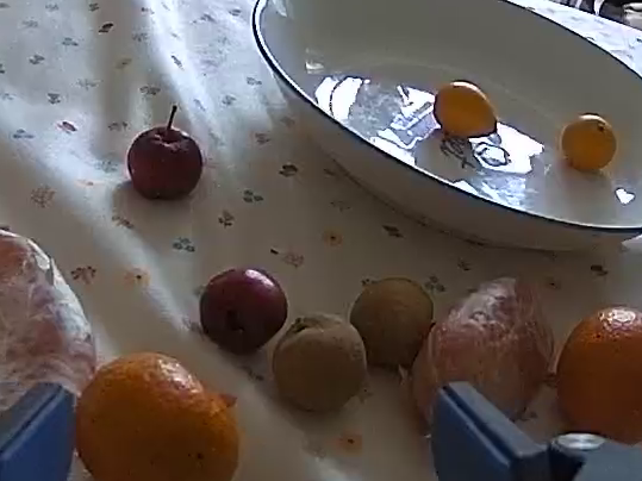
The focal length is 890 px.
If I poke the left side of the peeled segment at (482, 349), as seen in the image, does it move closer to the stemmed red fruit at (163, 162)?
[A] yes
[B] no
[B] no
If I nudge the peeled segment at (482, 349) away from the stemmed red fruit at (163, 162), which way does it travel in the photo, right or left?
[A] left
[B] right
[B] right
